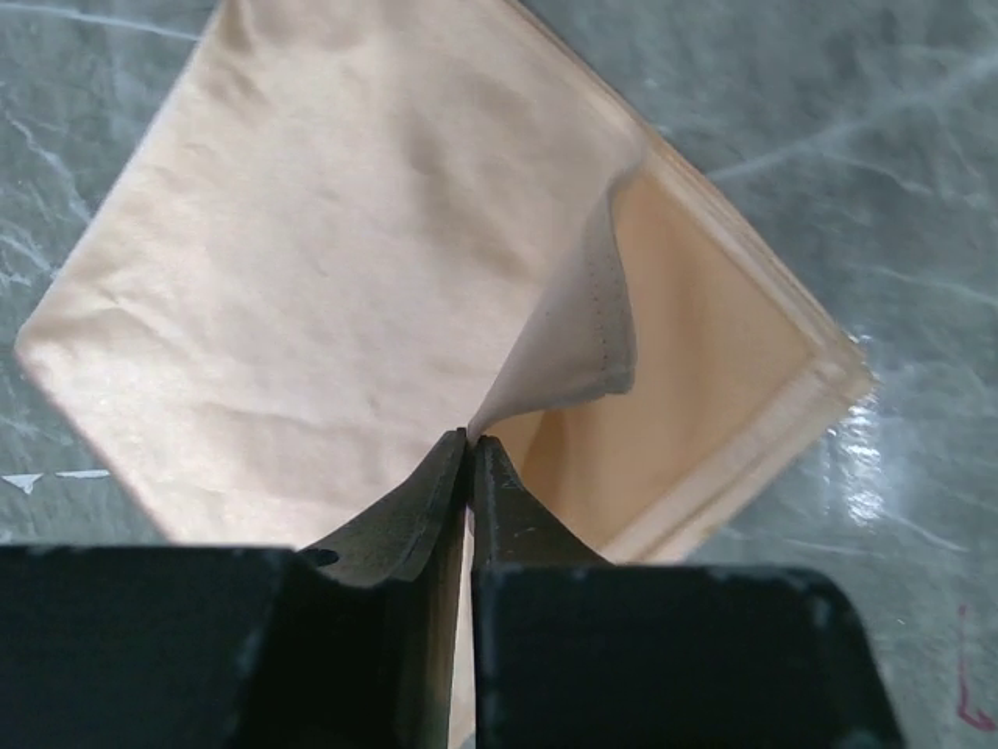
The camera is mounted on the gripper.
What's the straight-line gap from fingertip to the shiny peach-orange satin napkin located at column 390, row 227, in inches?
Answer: About 4.0 inches
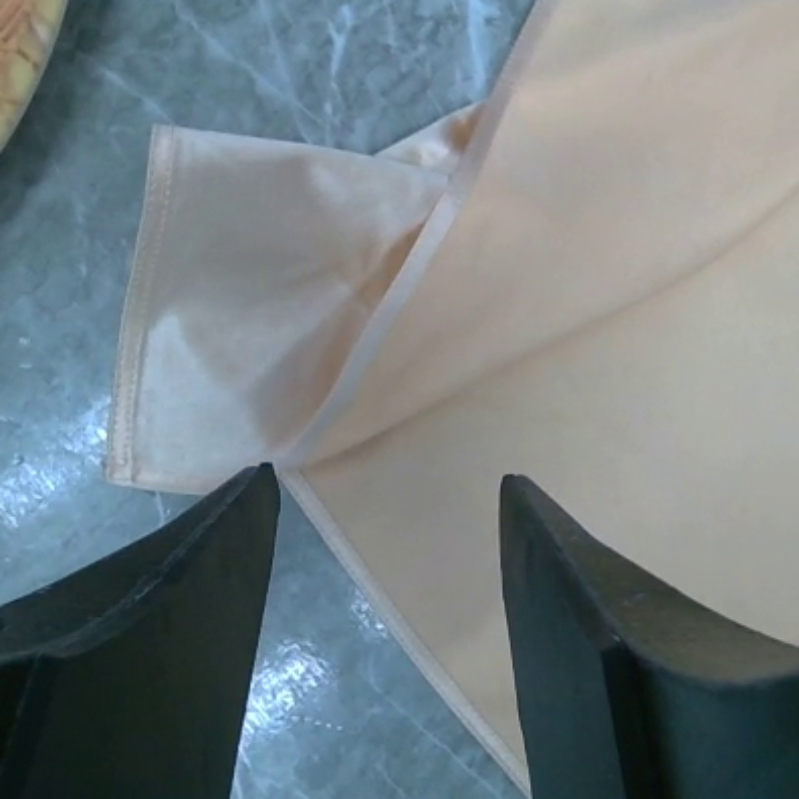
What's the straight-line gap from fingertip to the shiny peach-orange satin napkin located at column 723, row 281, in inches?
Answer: About 9.2 inches
